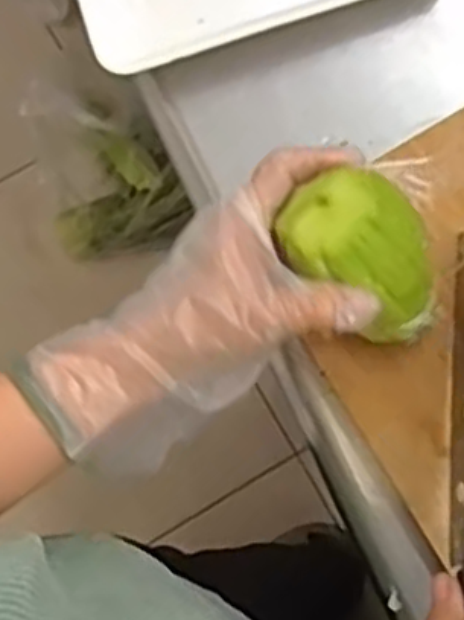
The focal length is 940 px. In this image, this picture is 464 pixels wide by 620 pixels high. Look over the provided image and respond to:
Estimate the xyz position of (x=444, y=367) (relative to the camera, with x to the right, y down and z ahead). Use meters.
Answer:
(0.118, 0.032, 0.508)

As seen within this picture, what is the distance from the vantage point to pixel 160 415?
456 millimetres

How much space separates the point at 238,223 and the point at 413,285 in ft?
0.294

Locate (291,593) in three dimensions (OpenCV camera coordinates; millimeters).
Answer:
(71, 332, 1108)

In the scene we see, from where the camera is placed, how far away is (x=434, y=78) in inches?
22.27

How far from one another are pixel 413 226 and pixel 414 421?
121 mm

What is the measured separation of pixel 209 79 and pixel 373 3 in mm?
112

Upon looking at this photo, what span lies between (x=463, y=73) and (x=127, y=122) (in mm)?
688

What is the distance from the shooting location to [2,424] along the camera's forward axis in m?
0.444

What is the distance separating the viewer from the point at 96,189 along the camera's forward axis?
4.718 feet

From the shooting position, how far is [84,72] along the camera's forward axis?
1.288 meters

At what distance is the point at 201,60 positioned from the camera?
575 millimetres

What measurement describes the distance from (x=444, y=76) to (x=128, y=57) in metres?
0.193

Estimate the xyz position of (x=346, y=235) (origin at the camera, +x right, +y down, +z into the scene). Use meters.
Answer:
(0.053, -0.035, 0.430)

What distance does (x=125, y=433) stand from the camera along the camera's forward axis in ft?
1.496

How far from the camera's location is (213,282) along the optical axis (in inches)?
17.63

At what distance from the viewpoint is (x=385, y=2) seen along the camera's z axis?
574 millimetres

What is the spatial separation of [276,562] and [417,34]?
740mm
